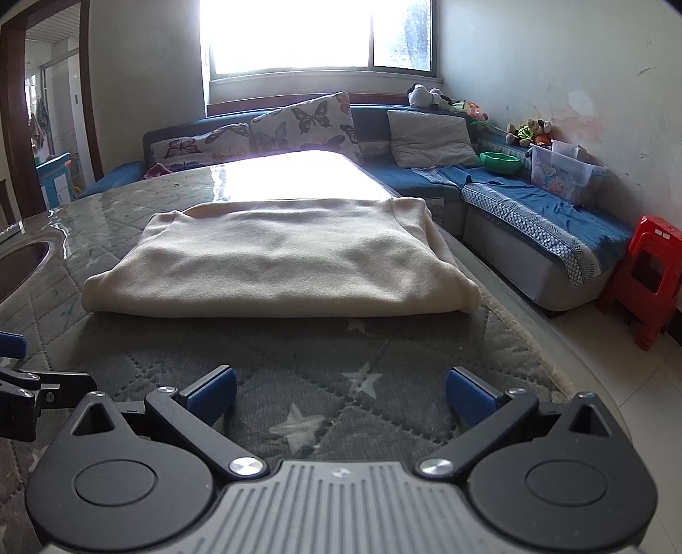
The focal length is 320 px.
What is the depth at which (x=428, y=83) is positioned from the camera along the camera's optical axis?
2.616 m

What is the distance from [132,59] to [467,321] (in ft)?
7.590

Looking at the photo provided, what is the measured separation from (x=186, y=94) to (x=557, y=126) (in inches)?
93.21

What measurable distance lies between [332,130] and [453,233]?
0.935 meters

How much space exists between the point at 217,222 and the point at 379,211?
0.146 metres

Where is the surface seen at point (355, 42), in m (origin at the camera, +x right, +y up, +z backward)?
(0.127, 2.136, -2.373)

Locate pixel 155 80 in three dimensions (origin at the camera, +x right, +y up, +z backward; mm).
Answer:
(-1163, 1260, -1508)

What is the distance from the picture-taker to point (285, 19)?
6.904ft

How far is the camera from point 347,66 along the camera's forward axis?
244.7 centimetres

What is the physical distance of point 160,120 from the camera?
5.422 feet

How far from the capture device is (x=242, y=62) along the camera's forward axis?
222.4 centimetres

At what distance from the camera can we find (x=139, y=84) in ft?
4.851

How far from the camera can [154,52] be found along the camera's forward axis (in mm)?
1403

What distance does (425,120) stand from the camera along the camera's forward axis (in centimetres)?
194.7

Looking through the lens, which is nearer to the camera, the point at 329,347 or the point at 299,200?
the point at 329,347

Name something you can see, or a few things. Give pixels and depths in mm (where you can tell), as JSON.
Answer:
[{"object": "blue sofa", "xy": [515, 219], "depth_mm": 1267}, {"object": "cream garment", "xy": [279, 258], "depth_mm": 214}, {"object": "red stool", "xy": [654, 271]}, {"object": "doorway", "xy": [49, 101]}, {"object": "white floor tiles", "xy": [636, 384]}, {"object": "bright window", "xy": [315, 31]}]

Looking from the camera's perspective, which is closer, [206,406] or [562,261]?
[206,406]

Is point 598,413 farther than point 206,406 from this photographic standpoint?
No
